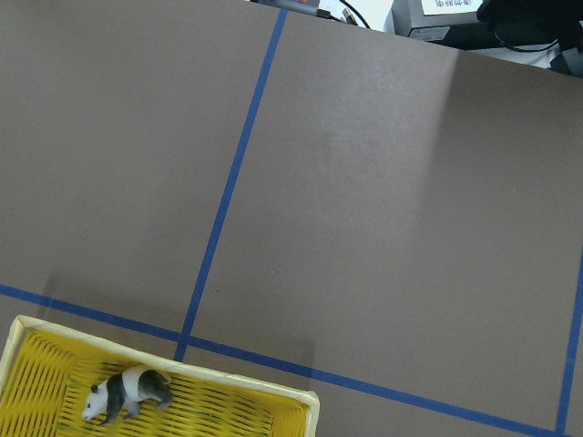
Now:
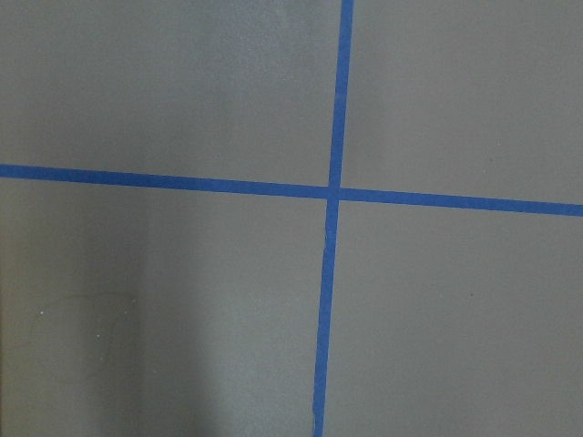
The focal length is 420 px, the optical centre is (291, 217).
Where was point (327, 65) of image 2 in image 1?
[560, 334]
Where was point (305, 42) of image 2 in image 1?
[545, 314]
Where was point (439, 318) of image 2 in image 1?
out of view
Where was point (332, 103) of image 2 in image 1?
[560, 364]
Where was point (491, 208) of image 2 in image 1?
out of view
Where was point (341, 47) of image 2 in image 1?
[571, 322]
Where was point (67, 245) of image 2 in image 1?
out of view
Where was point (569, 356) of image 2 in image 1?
out of view
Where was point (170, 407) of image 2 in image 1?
out of view
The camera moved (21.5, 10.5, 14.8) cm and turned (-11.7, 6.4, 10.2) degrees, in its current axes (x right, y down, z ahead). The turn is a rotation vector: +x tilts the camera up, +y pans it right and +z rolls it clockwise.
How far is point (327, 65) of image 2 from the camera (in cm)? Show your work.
In image 1: (560, 334)
Lens distortion: small
With the camera's turn undone = (560, 334) rotated by (11.7, -6.4, -10.2) degrees = (500, 201)
Disparity in x = 500 - 327 = 173 px
Pixels from centre = 500 - 291 = 209 px
Depth = (focal length × move right - pixels from centre × move ahead) / disparity = (420 × 21.5 - 209 × 14.8) / 173 = (9030 - 3093.2) / 173 = 5936.8 / 173 = 34.3 cm
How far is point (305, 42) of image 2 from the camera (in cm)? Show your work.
In image 1: (545, 314)
Lens distortion: small
With the camera's turn undone = (545, 314) rotated by (11.7, -6.4, -10.2) degrees = (486, 185)
Disparity in x = 486 - 305 = 181 px
Pixels from centre = 486 - 291 = 195 px
Depth = (focal length × move right - pixels from centre × move ahead) / disparity = (420 × 21.5 - 195 × 14.8) / 181 = (9030 - 2886) / 181 = 6144 / 181 = 33.9 cm
